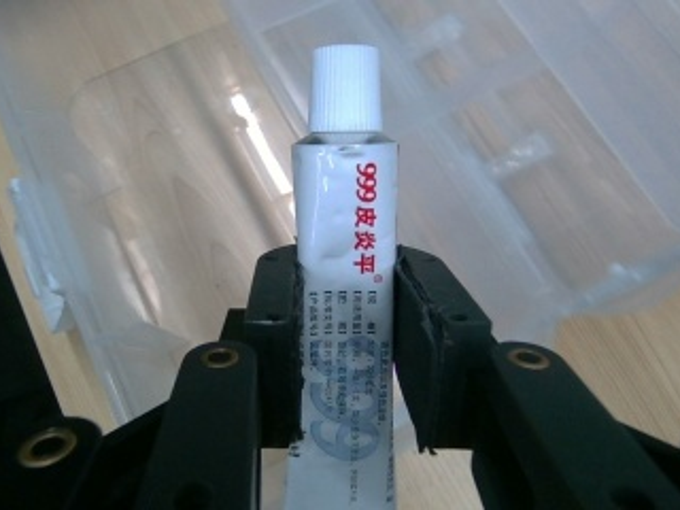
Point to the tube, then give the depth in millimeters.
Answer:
(345, 234), 95 millimeters

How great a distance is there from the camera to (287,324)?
0.077m

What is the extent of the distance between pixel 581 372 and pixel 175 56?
0.360 metres

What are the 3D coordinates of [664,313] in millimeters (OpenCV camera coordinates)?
(211, 38, 317)

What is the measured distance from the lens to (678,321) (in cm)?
31.6

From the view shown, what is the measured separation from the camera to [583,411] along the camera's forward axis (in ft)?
0.212

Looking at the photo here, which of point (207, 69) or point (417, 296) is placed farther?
point (207, 69)

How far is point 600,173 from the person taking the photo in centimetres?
34.1

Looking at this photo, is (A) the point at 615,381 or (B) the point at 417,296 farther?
(A) the point at 615,381

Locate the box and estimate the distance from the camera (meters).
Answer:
(132, 179), 0.314 meters

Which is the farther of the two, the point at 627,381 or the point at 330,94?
the point at 627,381

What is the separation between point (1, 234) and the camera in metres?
0.293

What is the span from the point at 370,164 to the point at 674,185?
339 mm

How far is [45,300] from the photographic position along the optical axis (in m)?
0.212

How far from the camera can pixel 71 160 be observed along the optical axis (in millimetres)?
315

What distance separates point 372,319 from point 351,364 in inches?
0.42

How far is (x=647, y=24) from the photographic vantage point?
1.241ft

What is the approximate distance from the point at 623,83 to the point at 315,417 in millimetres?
379

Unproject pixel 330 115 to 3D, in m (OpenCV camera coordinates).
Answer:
(-0.002, -0.029, 0.098)
